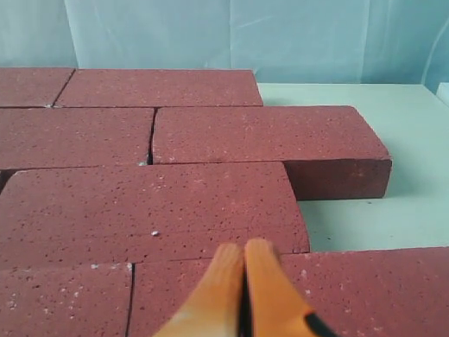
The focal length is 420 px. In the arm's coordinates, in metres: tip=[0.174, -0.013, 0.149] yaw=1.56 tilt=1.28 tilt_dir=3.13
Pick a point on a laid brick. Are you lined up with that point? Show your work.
Laid brick: pixel (51, 325)
Where the gripper would land if it went straight down: below the image
Gap right in the image: about -0.106 m
Gap up in the image: about 0.060 m
Image right, in the arm's axes = (cos(yaw), sin(yaw)) = (cos(1.56), sin(1.56)) = (0.011, 1.000)
Image up, in the arm's axes = (-sin(yaw), cos(yaw)) = (-1.000, 0.011)
Move = gap right * image right + gap up * image up = -0.106 * (0.011, 1.000) + 0.060 * (-1.000, 0.011) = (-0.061, -0.105) m
New position = tip + move = (0.174, -0.013) + (-0.061, -0.105) = (0.113, -0.118) m
Length of the move = sqrt((-0.061)^2 + (-0.105)^2) = 0.121 m
Lined up (within 0.02 m)? 0.121 >= 0.02, so no
